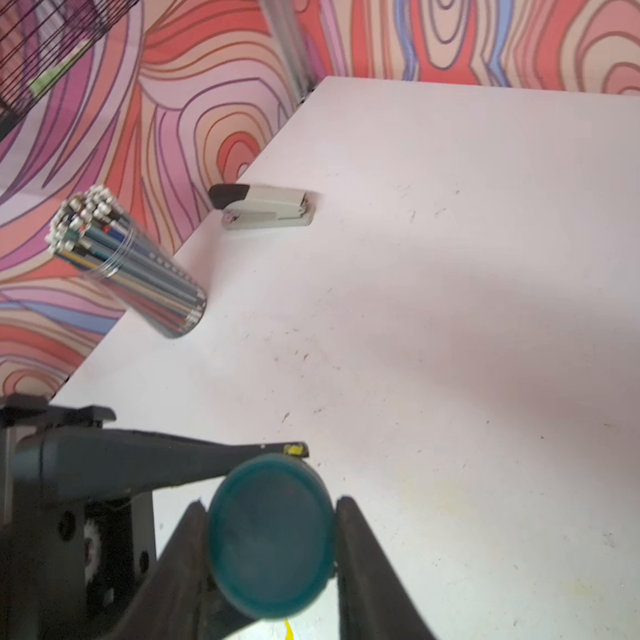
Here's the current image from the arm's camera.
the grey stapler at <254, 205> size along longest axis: 5.6 inches
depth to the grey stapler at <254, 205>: 19.9 inches
